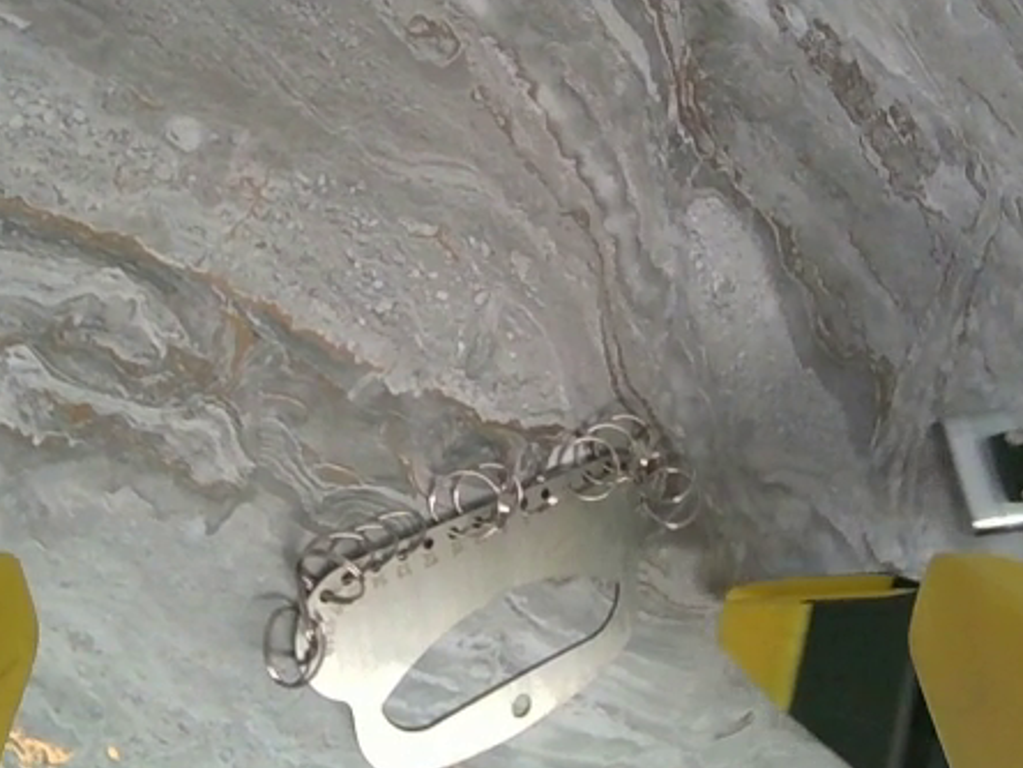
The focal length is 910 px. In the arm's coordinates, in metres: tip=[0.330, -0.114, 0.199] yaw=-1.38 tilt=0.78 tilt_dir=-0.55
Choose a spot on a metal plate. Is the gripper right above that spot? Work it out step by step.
Metal plate: pixel (464, 563)
Where the gripper would land: (97, 448)
Offset right in the image ≈ 0.121 m
Offset up in the image ≈ -0.046 m
Image right, in the arm's axes = (cos(yaw), sin(yaw)) = (cos(-1.38), sin(-1.38)) = (0.190, -0.982)
Image up, in the arm's axes = (-sin(yaw), cos(yaw)) = (0.982, 0.190)
Move = offset right × image right + offset up × image up = 0.121 × (0.190, -0.982) + (-0.046) × (0.982, 0.190) = (-0.022, -0.128) m
Target = tip + move = (0.330, -0.114) + (-0.022, -0.128) = (0.308, -0.242) m
Distance to move = √((-0.022)² + (-0.128)²) = 0.130 m
Lined up (within 0.02 m)? 0.130 ≥ 0.02, so no
